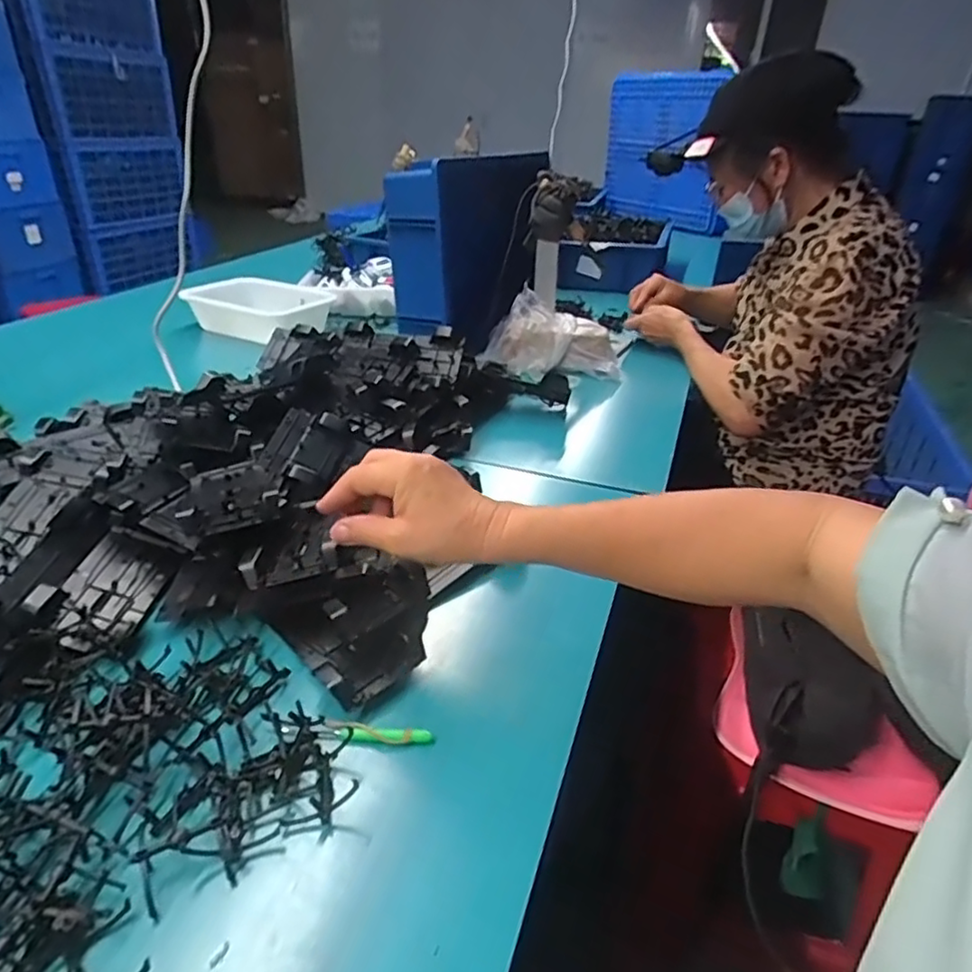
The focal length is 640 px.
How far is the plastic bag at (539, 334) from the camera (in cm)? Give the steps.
Edge pixels: (501, 320), (618, 379)
Real size: about 21.6 cm
Size in pixels = sqrt((618 - 501)^2 + (379 - 320)^2) = 131 px
Distance = focal length * real size / size in pixels = 640 * 21.6 / 131 = 105.5 cm
